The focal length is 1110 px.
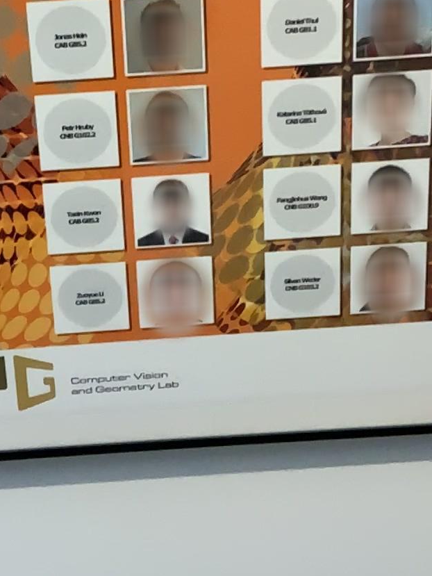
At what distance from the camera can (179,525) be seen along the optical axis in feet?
4.16

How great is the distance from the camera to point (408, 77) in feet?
3.40

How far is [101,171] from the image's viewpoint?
1047mm

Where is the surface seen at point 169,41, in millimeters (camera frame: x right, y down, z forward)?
(-42, -224, 994)

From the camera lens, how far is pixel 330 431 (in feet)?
4.00

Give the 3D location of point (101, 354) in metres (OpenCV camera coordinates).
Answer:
(-0.12, 0.07, 1.14)

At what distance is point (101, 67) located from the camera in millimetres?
999

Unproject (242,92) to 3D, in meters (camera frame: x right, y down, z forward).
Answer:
(0.03, -0.18, 1.02)

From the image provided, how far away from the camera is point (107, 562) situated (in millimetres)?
1281

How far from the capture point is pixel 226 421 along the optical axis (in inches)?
47.0

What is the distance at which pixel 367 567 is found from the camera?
1.32 m

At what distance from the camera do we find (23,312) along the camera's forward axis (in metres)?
1.11
